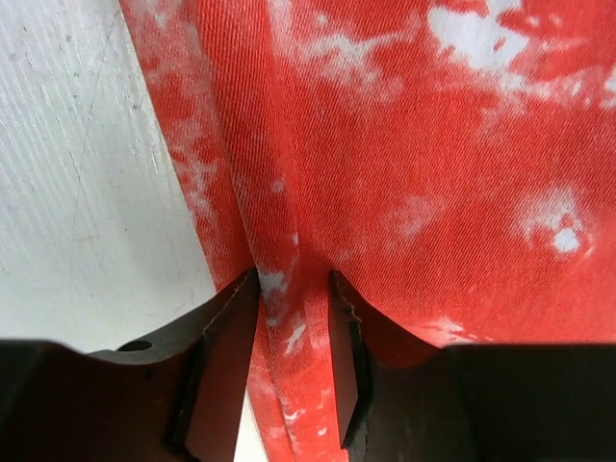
Query: Tell me the distance between the camera and the spot at pixel (138, 85). Give it in inches.
Result: 4.5 in.
Query: Of the spot at pixel (21, 293) and the spot at pixel (547, 94), which is a longer way from the camera?
Result: The spot at pixel (21, 293) is the more distant one.
Query: How far away does the spot at pixel (217, 166) sit from the point where this was shot, in inches?
Result: 4.9 in.
Query: Does the spot at pixel (176, 166) fall at a range of less than 8 in from the camera?
Result: Yep
Query: Compute the depth of the spot at pixel (119, 128) in camera coordinates. Give it in inches.
Result: Roughly 4.7 in.
Query: depth of the spot at pixel (376, 351)
Give it in inches.
Result: Roughly 2.8 in from the viewpoint.
